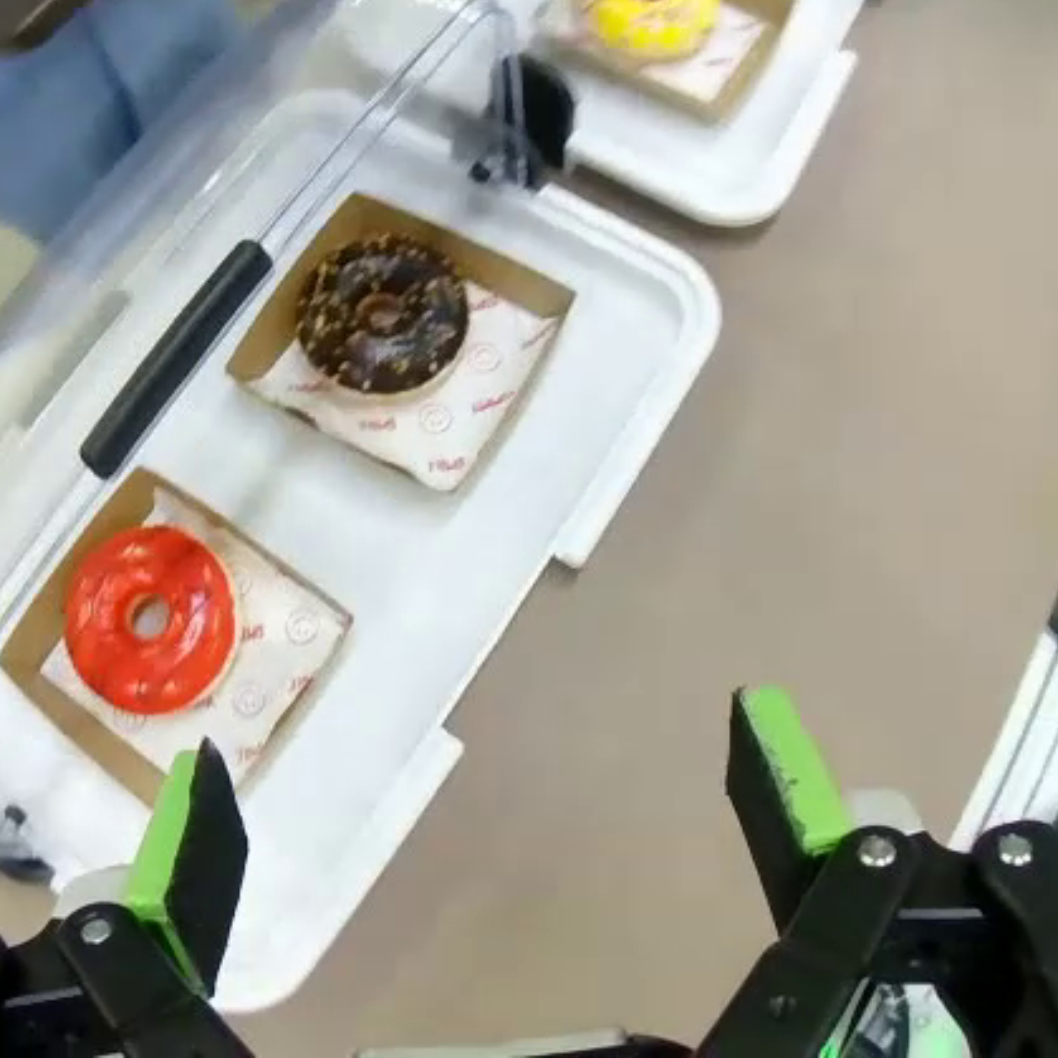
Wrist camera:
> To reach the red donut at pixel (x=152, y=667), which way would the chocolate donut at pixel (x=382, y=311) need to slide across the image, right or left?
left
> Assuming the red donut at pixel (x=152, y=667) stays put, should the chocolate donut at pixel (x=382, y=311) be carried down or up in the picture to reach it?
down
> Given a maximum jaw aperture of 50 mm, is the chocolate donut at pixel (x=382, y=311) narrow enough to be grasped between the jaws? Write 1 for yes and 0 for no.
0
